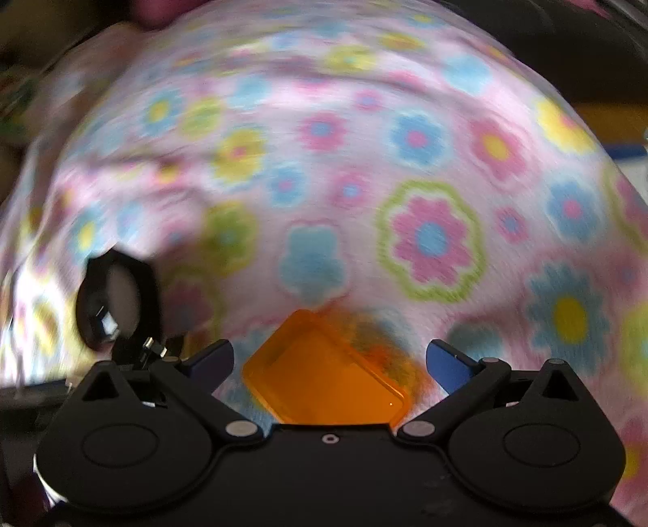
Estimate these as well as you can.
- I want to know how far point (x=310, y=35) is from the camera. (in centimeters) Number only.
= 27.3
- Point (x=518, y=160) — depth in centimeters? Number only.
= 18.0
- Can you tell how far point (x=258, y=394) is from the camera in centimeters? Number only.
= 16.7
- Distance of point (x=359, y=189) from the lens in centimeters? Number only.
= 19.8
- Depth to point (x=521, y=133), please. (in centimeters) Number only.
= 18.1
